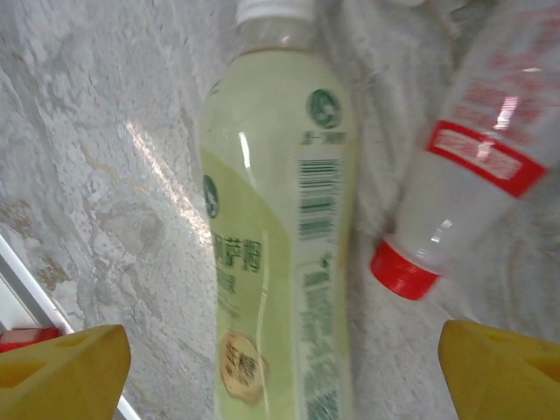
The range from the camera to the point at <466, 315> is 180 millimetres.
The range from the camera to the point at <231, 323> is 134 millimetres.
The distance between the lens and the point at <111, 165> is 184 millimetres.
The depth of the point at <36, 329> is 205 millimetres.
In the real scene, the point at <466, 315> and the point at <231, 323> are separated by 127 millimetres, point to point.
